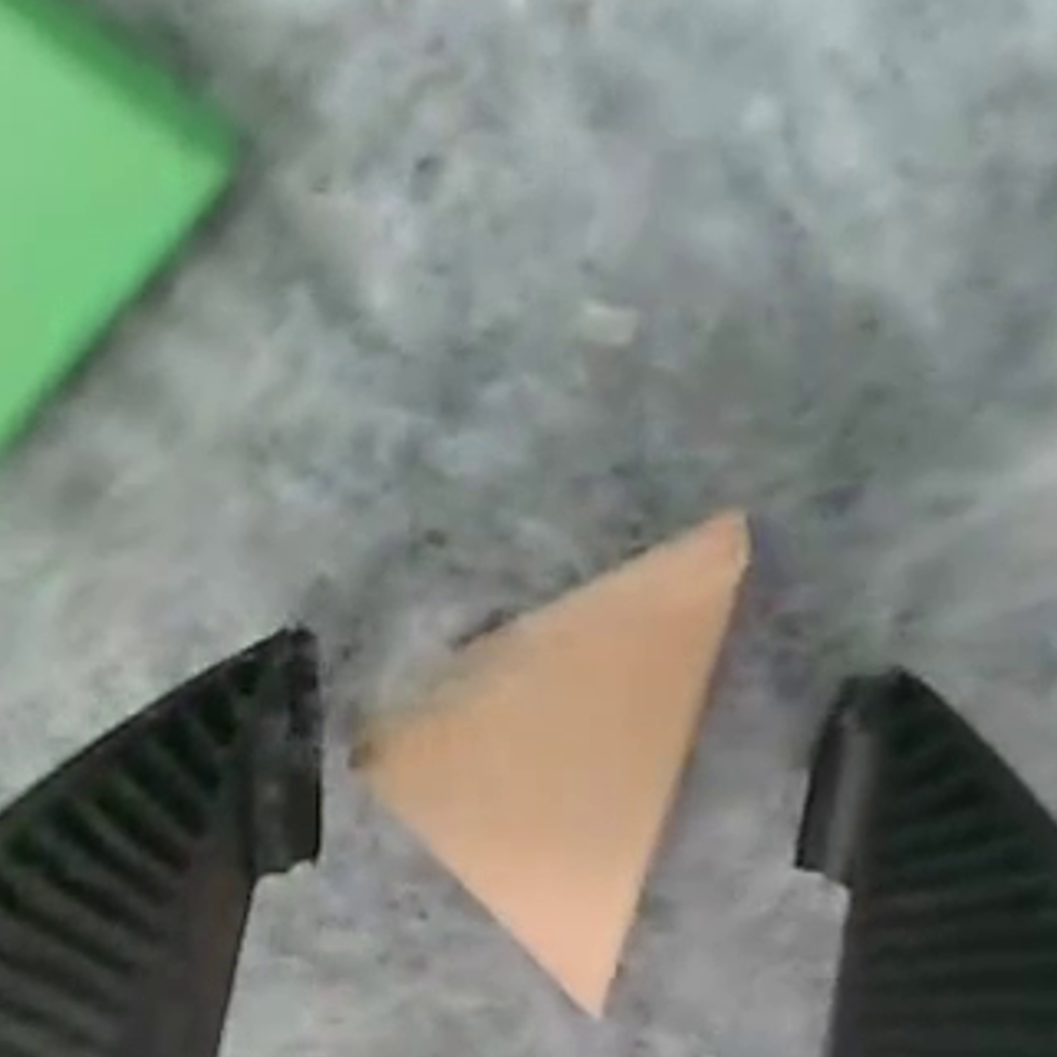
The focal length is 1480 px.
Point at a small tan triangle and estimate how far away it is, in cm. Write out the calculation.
Location: (531, 772)
Endpoints: (438, 687), (679, 767)
Size in pixels = √((679 - 438)² + (767 - 687)²) = 254 px
Actual size ≈ 2.0 cm
Depth = focal length · actual size / size in pixels = 1480 · 2.0 / 254 = 11.7 cm
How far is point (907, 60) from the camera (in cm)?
9.5
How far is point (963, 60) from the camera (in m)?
0.10
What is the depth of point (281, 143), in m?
0.10
